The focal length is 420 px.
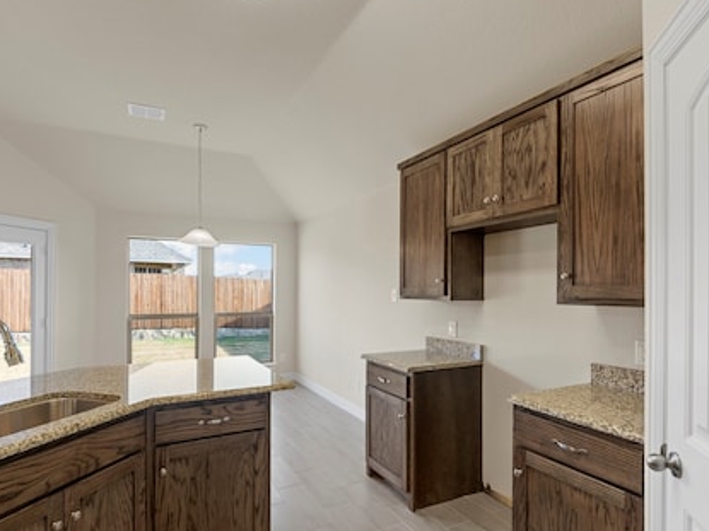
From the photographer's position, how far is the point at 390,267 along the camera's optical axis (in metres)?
4.04

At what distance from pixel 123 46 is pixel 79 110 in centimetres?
132

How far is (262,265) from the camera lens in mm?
6248

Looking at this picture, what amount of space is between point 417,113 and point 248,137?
197 centimetres

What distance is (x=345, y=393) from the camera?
4778mm

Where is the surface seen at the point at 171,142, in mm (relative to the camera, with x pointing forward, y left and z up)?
(4332, 1892, 1254)

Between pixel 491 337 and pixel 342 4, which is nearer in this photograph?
pixel 342 4

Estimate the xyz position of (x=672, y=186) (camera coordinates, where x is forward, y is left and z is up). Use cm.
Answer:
(113, -84, 20)

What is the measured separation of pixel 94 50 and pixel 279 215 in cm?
359

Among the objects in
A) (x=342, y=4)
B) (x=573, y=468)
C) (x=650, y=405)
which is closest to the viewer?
(x=650, y=405)

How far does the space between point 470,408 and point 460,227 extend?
127 cm

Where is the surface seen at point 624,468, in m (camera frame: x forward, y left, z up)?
(1.47, -0.96, -0.73)

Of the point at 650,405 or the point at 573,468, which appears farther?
the point at 573,468

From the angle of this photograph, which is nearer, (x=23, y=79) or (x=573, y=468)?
(x=573, y=468)

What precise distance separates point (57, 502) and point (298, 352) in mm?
4790

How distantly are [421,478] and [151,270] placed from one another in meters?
4.58

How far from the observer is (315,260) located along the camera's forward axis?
5.70m

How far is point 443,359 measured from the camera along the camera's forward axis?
3.01m

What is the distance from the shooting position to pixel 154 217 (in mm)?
5577

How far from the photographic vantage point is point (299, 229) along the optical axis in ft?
20.5

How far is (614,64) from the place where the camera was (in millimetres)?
1802

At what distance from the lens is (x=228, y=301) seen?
5964mm

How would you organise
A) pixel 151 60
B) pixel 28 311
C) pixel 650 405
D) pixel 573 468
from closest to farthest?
pixel 650 405
pixel 573 468
pixel 151 60
pixel 28 311
